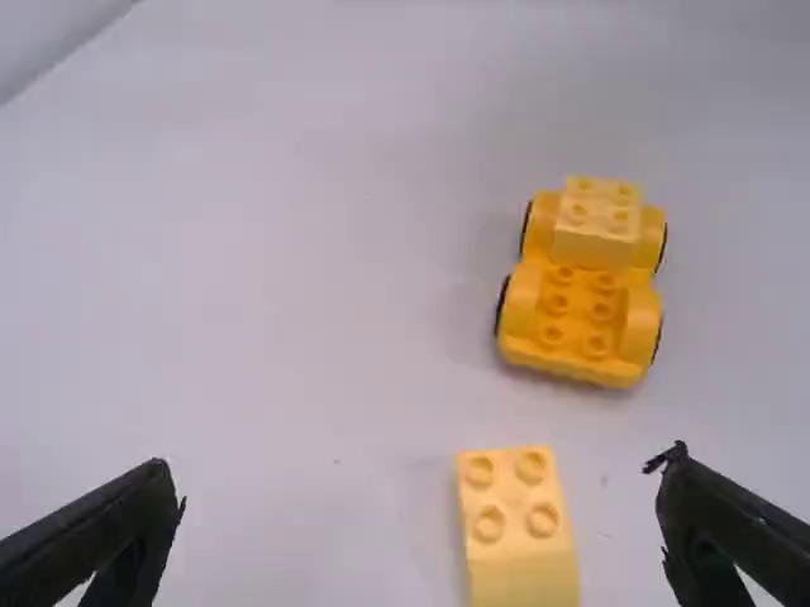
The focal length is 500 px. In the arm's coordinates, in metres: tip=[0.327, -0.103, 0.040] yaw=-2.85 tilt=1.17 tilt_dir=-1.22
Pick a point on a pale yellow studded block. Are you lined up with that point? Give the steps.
Pale yellow studded block: at (519, 540)
Going straight down, the gripper lands at: (452, 582)
Offset right in the picture ≈ 0.021 m
Offset up in the picture ≈ 0.005 m
Picture right, in the arm's axes = (cos(yaw), sin(yaw)) = (cos(-2.85), sin(-2.85)) = (-0.958, -0.287)
Picture up, in the arm's axes = (-sin(yaw), cos(yaw)) = (0.287, -0.958)
Move = offset right × picture right + offset up × picture up = 0.021 × (-0.958, -0.287) + 0.005 × (0.287, -0.958) = (-0.019, -0.011) m
Goal = tip + move = (0.327, -0.103) + (-0.019, -0.011) = (0.308, -0.114) m
Distance to move = √((-0.019)² + (-0.011)²) = 0.022 m
Lined up (within 0.02 m)? 0.022 ≥ 0.02, so no
